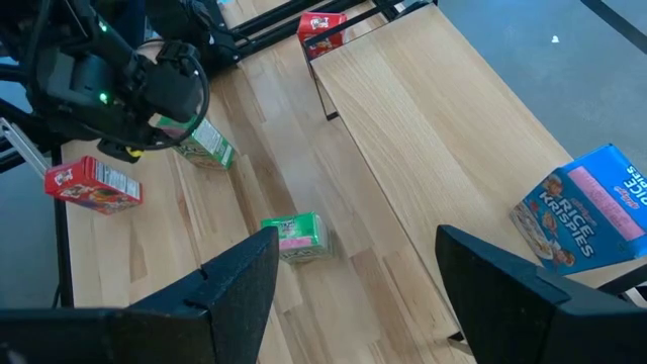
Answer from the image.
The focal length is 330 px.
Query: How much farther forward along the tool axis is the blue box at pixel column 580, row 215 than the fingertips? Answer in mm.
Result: 110 millimeters
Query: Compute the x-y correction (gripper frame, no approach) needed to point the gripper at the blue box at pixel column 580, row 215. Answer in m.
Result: Right: 0.167 meters; down: 0.046 meters
